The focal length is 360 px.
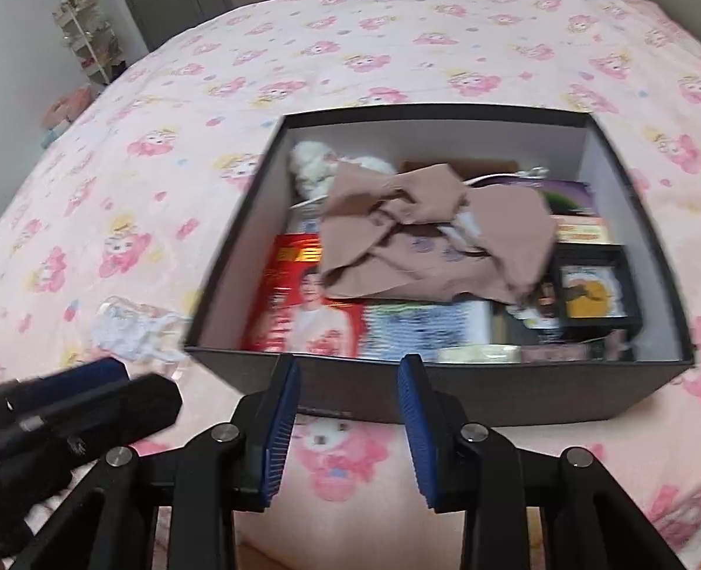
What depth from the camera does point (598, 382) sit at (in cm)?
15.7

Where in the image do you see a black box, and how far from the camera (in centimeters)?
[470, 392], 18.3 centimeters

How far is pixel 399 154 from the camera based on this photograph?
1.074 ft

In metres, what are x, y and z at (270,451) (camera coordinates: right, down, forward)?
(-0.018, 0.038, 0.075)

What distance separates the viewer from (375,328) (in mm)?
251

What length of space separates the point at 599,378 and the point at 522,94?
448 mm

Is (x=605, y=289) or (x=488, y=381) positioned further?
(x=605, y=289)

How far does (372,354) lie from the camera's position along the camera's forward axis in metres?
0.240

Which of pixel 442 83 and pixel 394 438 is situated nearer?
pixel 394 438

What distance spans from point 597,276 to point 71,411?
1.033 feet

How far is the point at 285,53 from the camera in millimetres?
658

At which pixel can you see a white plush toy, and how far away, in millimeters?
[312, 163], 319 millimeters

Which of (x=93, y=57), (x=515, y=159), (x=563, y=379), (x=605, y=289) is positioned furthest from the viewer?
(x=93, y=57)

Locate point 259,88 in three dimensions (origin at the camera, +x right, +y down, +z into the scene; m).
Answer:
(-0.167, -0.357, 0.575)

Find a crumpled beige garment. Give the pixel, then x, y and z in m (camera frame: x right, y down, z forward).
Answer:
(429, 239), at (0.064, -0.036, 0.286)

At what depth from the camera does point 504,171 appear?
0.317 meters

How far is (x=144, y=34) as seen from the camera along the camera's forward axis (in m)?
1.932

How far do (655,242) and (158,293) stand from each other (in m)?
0.445

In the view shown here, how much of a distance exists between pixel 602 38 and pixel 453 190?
2.013ft

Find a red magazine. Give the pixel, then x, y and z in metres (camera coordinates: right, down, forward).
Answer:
(301, 292), at (-0.038, 0.006, 0.277)

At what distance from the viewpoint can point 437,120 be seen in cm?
29.2
